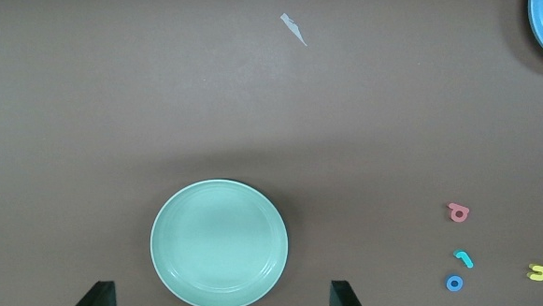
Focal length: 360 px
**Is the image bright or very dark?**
Fairly bright, with soft shadows.

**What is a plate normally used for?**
It is normally used for serving or holding food.

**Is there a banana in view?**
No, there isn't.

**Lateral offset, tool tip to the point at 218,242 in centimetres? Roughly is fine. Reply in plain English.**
3 centimeters to the left.

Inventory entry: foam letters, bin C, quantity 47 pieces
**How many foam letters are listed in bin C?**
The entry lists 47 pieces.

